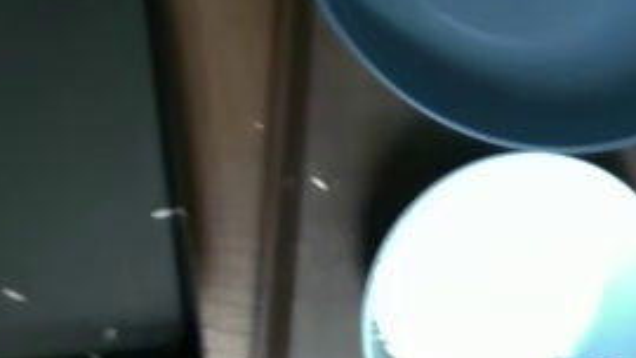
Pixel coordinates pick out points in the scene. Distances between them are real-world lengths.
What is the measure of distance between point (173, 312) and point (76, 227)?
1.97 inches

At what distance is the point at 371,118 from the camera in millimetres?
307

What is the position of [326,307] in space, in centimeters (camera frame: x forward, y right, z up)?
(31.3, 0.4, -5.2)

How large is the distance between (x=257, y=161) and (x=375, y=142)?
48 millimetres

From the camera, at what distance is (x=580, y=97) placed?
29.5 cm

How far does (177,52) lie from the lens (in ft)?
0.977

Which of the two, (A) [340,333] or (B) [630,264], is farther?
(A) [340,333]

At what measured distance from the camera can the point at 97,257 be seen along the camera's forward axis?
30.2 cm

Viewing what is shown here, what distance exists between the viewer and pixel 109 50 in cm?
29.5

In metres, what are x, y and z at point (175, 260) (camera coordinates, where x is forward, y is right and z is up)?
(0.305, -0.056, -0.032)

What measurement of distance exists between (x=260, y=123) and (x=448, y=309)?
105 mm

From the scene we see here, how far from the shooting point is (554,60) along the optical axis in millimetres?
306

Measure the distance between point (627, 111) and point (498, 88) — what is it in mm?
49

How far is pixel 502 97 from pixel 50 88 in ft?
0.570

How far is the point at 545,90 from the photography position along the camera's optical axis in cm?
29.9

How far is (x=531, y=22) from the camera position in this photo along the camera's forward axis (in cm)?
30.6

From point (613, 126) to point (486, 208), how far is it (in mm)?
57

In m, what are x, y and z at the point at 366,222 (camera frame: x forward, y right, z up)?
(0.311, 0.020, -0.017)

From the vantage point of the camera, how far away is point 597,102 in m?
0.290
